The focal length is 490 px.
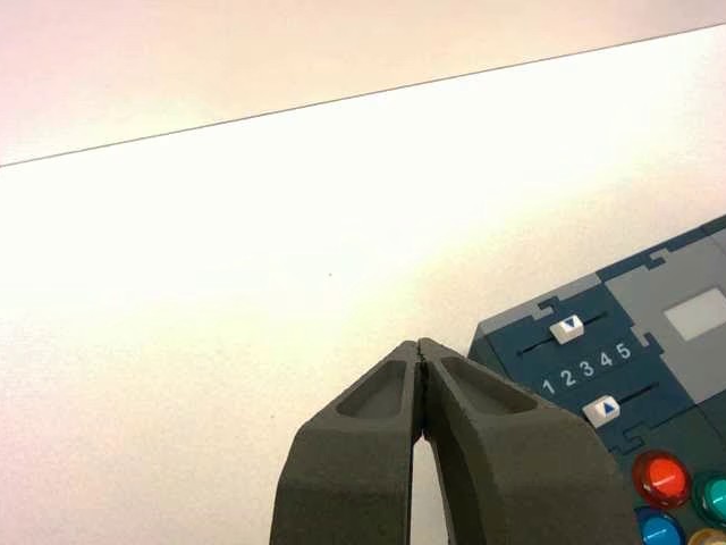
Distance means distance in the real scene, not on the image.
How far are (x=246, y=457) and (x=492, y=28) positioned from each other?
526mm

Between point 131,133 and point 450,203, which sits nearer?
point 450,203

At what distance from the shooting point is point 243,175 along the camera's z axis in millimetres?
552

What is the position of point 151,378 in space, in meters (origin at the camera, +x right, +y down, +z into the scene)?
(-0.184, 0.093, 0.436)

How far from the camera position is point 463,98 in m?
0.592

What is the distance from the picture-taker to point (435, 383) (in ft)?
0.367

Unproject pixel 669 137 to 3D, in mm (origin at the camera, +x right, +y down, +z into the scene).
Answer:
(348, -153, 538)

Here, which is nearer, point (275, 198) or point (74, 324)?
point (74, 324)

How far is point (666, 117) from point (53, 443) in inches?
27.72

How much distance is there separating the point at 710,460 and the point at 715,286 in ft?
0.423

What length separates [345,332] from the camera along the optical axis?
0.444 meters

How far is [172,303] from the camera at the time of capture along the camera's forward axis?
1.554 feet

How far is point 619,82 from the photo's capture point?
59.0 cm

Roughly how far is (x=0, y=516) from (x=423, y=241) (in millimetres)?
417

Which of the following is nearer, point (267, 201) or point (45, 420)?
point (45, 420)

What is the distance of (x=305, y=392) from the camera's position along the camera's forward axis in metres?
0.419

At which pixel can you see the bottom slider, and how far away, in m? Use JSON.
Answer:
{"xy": [601, 410], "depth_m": 0.295}

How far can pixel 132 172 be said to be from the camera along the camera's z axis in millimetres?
566
